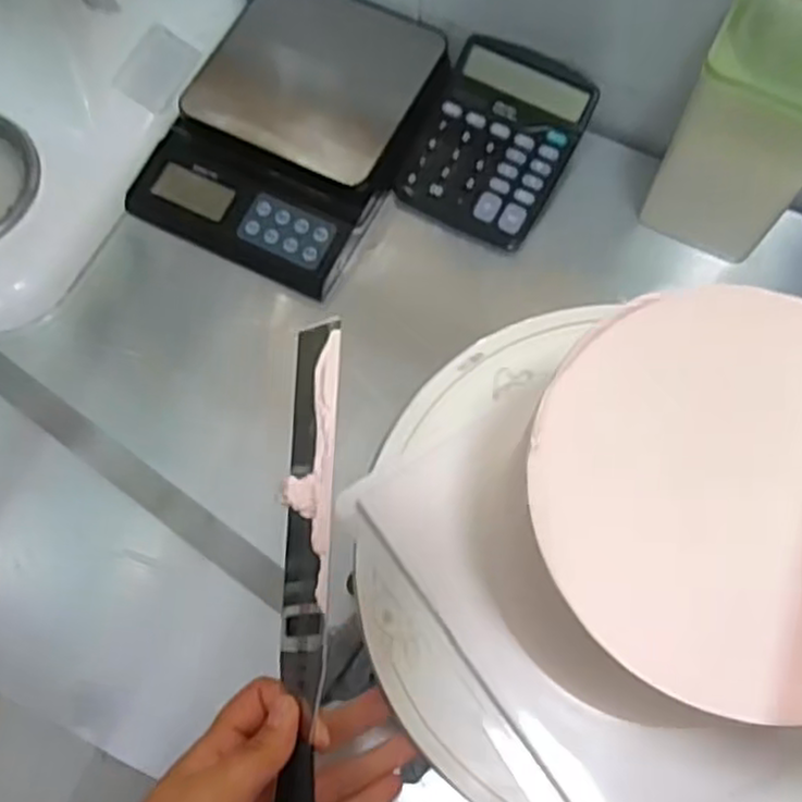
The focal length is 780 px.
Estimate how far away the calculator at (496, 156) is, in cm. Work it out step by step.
Edge pixels: (541, 54), (452, 230)
Real span ≈ 15.6 cm
Span in pixels = √((541 − 452)² + (230 − 54)²) = 197 px
Depth = focal length × real span ÷ span in pixels = 780 × 15.6 ÷ 197 = 61.8 cm
